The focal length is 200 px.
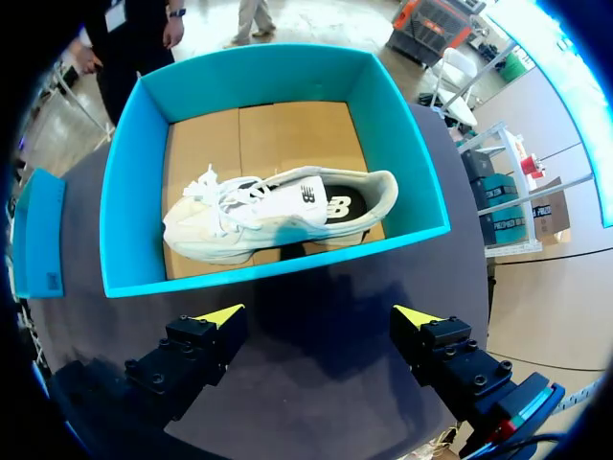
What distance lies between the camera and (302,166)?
1.005ft

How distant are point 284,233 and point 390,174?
4.84 inches

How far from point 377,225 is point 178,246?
0.297 metres

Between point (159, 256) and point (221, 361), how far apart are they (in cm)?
24.6

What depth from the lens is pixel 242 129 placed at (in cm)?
29.1

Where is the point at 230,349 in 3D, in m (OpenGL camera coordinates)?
(-0.046, -0.058, -0.085)

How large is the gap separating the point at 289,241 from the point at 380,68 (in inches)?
11.11

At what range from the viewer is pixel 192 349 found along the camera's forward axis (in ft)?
0.192

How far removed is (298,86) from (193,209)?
26.5 cm

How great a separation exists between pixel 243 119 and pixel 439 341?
1.257 feet

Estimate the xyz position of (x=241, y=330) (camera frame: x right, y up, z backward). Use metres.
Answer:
(-0.045, -0.055, -0.101)

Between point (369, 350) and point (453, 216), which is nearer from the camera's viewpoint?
point (369, 350)

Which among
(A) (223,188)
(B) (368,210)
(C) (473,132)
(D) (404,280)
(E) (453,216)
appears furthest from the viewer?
(C) (473,132)

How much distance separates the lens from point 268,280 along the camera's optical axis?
277mm

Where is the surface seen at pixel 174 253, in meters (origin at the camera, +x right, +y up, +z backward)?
(-0.217, -0.027, -0.245)

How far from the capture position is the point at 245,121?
0.964ft

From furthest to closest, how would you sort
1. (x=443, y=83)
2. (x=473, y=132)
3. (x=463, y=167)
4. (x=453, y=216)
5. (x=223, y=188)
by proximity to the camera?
(x=443, y=83), (x=473, y=132), (x=463, y=167), (x=453, y=216), (x=223, y=188)

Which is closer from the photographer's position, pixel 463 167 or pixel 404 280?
pixel 404 280

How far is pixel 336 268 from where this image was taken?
0.300 m

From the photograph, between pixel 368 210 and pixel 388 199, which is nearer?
pixel 388 199

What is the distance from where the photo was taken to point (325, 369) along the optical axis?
0.899 feet

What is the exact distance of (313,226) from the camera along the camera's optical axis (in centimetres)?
18.4

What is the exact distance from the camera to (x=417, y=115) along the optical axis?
40.1 centimetres
